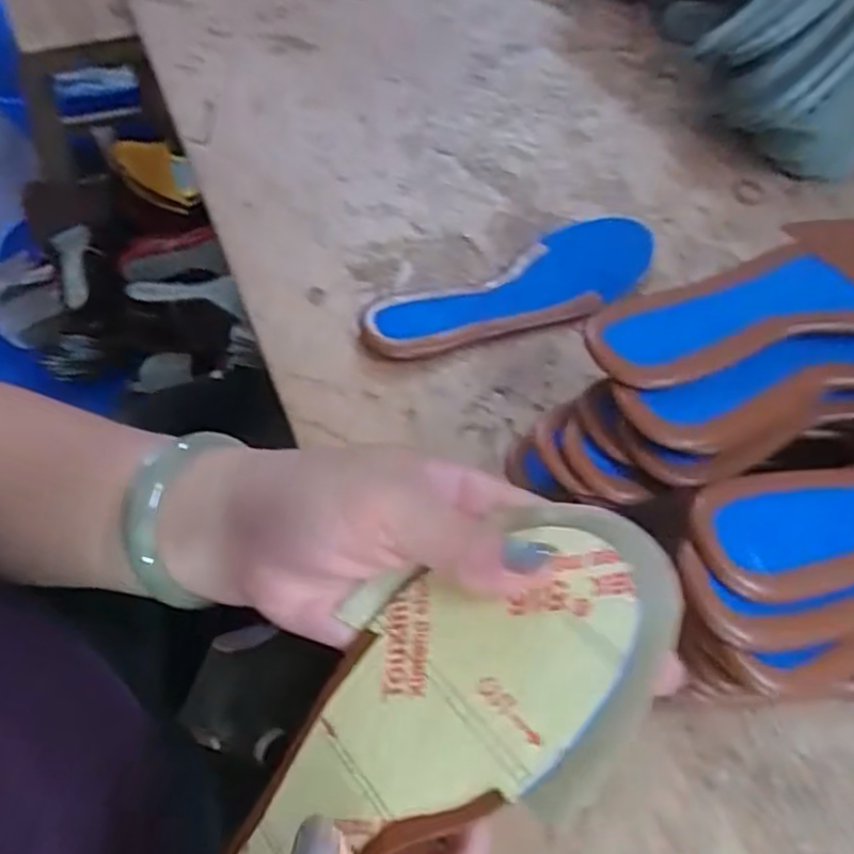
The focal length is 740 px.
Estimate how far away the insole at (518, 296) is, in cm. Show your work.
Edges: (371, 353), (654, 238)
True size ~ 20.1 cm
Apparent size = sqrt((654 - 371)**2 + (353 - 238)**2) = 305 px
Distance from the camera = focal length * true size / apparent size = 740 * 20.1 / 305 = 48.8 cm
